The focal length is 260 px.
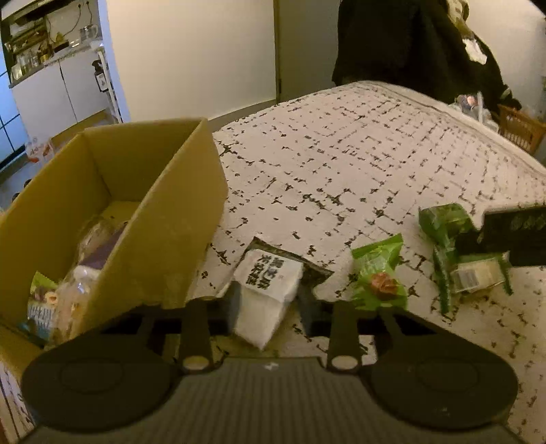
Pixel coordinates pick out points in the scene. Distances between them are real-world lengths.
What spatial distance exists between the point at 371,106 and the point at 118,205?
429mm

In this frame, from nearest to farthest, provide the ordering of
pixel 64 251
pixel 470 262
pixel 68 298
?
pixel 68 298 < pixel 470 262 < pixel 64 251

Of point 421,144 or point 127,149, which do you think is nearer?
point 127,149

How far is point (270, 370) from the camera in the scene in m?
0.057

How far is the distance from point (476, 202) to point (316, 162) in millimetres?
208

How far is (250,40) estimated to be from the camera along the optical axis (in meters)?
1.157

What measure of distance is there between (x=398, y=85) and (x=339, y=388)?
0.654 metres

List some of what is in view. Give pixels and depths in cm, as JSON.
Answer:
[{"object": "cardboard box", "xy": [177, 219], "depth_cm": 14.5}, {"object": "white snack packet", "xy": [269, 291], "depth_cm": 15.0}]

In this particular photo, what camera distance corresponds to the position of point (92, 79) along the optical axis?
1.502m

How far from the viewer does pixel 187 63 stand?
3.374ft

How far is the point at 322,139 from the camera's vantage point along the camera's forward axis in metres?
0.330

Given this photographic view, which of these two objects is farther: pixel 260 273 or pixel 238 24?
pixel 238 24

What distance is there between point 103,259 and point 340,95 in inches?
18.20

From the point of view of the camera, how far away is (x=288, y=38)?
3.877 feet

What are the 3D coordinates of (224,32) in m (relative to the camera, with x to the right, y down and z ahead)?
(-0.242, -1.030, 1.034)

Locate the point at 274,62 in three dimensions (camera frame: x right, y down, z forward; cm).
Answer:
(2.2, -103.0, 134.7)

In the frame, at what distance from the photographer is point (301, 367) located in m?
0.058

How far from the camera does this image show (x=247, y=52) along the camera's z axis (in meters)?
1.197
